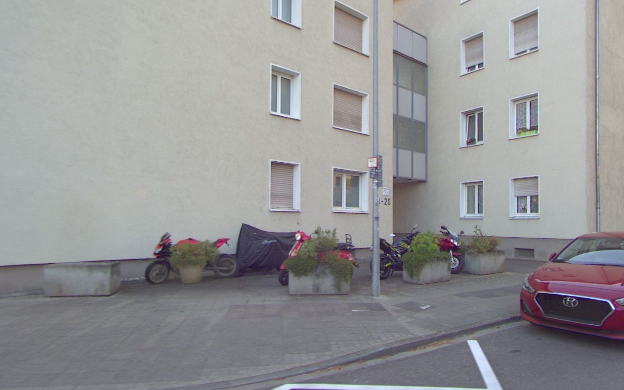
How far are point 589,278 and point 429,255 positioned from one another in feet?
13.9

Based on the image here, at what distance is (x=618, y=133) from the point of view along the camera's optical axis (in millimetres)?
15958

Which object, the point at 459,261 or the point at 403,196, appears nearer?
the point at 459,261

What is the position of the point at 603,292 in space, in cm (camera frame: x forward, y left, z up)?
(501, -370, -119)

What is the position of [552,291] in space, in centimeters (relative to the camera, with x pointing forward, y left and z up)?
(554, -337, -131)

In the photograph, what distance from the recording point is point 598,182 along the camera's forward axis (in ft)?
48.3

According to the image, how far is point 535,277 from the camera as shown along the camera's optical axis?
582 centimetres

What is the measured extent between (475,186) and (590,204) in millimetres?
4484

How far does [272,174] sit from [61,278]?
628 cm

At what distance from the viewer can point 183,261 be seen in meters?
7.80

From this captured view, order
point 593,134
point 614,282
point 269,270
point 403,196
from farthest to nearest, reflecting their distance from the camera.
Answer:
point 403,196 > point 593,134 > point 269,270 > point 614,282

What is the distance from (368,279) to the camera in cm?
947

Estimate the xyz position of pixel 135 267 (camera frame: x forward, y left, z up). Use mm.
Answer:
(9410, 4156, -1645)

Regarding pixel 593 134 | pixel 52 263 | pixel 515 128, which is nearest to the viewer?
pixel 52 263

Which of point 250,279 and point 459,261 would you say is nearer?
point 250,279

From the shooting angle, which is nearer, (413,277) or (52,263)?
(52,263)

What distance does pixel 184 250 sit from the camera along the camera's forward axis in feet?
26.2

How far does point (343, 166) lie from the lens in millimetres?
13857

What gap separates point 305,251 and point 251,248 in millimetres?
2624

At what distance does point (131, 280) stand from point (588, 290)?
859 centimetres

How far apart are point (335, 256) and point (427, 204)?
40.1 ft

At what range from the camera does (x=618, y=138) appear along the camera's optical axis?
15965 millimetres

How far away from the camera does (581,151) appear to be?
1408 centimetres
